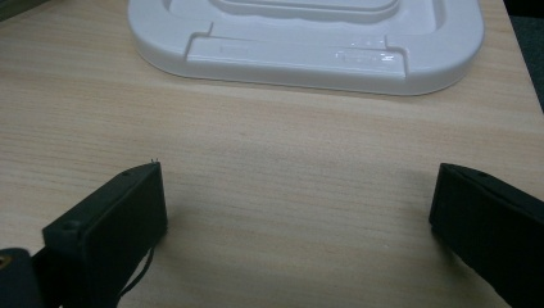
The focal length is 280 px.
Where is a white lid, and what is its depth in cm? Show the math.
Location: (308, 45)
Edge pixels: (139, 47), (479, 47)
Size in pixels = 479 - 139 = 340 px
True size ≈ 15.0 cm
Distance from the camera = focal length · true size / size in pixels = 280 · 15.0 / 340 = 12.4 cm
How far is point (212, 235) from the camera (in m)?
0.096
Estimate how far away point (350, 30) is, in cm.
13.6
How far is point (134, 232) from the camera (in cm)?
6.6
